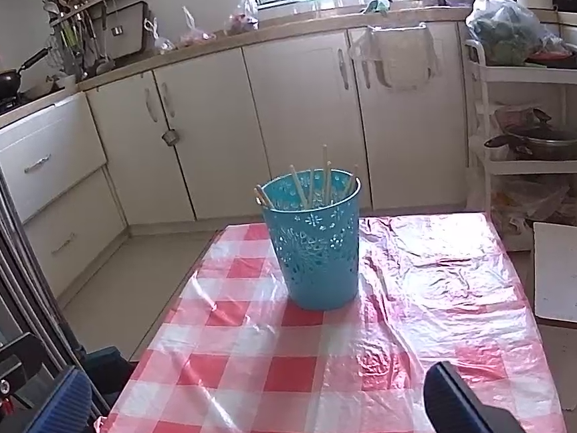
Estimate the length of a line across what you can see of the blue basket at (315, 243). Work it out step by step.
Actual size: about 10.9 cm
Edge pixels: (271, 240), (358, 240)
Size in the image = 358 - 271 = 87 px
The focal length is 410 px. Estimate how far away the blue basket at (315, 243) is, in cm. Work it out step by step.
Depth = focal length * actual size / size in the image = 410 * 10.9 / 87 = 51.4 cm
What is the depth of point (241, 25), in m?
1.515
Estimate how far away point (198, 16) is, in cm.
172.6
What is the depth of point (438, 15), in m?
1.058
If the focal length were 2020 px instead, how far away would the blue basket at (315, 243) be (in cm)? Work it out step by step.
Depth = focal length * actual size / size in the image = 2020 * 10.9 / 87 = 253.1 cm
